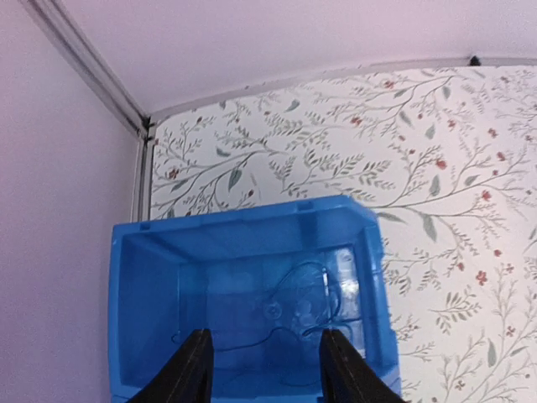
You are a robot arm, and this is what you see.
How far in front of the end effector tip, along its axis, is the blue bin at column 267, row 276? Round it. Spell it out. -> Seventeen centimetres.
